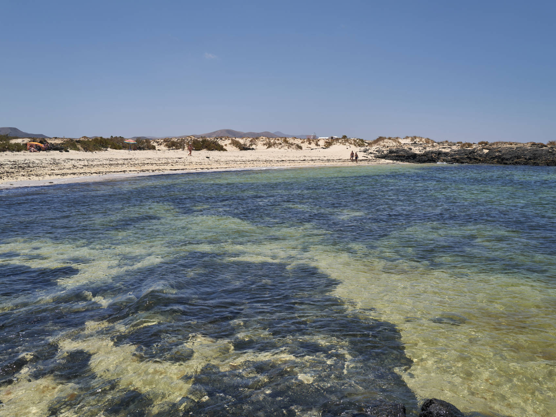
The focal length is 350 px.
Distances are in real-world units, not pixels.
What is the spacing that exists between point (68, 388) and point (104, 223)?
8554mm

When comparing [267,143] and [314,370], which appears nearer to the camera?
[314,370]

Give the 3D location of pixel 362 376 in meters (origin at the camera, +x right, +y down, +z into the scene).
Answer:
(0.93, 1.86, 3.82)

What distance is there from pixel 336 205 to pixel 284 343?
1116 cm

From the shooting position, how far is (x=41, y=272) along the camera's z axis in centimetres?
699

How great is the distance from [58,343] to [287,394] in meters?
3.06

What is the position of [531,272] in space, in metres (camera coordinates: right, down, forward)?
(5.19, 1.31, 7.08)

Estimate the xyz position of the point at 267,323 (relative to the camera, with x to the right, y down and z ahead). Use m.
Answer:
(-0.15, 1.67, 5.03)

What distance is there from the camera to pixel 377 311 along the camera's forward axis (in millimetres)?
5461

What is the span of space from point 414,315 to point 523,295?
2.25m

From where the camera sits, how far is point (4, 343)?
174 inches

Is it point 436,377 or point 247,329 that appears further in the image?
point 247,329

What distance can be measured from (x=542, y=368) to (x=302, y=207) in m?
10.9

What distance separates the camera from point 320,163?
38450mm

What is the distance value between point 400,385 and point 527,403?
3.96ft

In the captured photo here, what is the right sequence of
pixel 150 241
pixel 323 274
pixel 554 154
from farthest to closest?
pixel 554 154 > pixel 150 241 > pixel 323 274

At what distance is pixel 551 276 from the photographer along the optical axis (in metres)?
6.84

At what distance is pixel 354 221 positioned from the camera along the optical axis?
477 inches

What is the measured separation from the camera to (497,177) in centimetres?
2642

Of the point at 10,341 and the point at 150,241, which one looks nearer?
the point at 10,341

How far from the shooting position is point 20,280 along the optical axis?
655cm

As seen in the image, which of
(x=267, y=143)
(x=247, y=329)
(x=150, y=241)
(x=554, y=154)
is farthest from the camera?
(x=267, y=143)

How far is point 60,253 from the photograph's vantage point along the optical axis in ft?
26.9
